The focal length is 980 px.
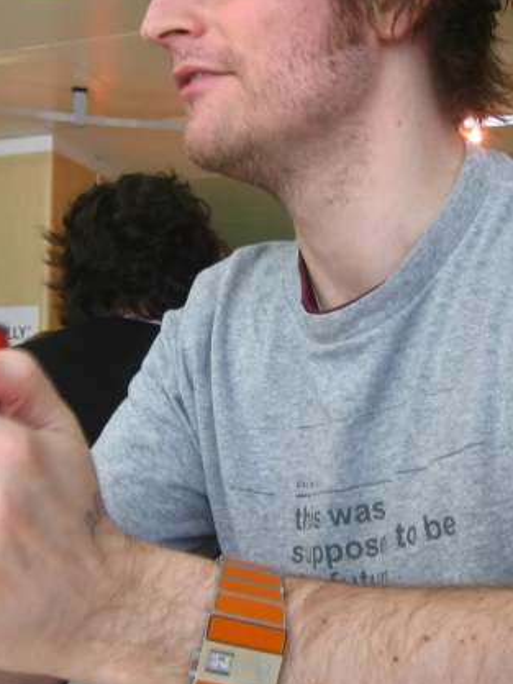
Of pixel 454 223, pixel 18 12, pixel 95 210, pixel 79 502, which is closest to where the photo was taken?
pixel 79 502

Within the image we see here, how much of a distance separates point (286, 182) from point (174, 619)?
0.61 meters

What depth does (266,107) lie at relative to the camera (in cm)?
101

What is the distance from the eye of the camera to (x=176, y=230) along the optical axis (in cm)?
218

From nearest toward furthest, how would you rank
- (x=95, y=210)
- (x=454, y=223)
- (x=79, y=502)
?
(x=79, y=502), (x=454, y=223), (x=95, y=210)

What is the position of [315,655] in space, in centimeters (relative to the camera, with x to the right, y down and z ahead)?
(3, 17, 55)

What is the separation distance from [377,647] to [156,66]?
4076 millimetres

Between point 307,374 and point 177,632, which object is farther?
point 307,374

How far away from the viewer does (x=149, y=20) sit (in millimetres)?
1064

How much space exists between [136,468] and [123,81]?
384 cm

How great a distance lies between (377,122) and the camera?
1.05 metres

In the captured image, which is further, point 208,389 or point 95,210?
point 95,210

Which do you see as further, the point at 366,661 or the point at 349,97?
the point at 349,97

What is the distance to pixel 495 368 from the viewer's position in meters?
0.84

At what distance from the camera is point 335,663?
54 centimetres

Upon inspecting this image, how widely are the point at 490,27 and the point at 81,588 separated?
99 centimetres

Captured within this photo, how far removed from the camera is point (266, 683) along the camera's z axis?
54 centimetres

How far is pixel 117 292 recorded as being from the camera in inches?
84.0

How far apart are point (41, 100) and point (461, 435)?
447cm

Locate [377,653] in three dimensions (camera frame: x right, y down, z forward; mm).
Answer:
(66, 169, 541)

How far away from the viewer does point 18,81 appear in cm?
460

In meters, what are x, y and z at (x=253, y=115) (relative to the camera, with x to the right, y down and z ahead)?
(0.00, -0.24, 1.01)

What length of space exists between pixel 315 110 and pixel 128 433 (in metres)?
0.39
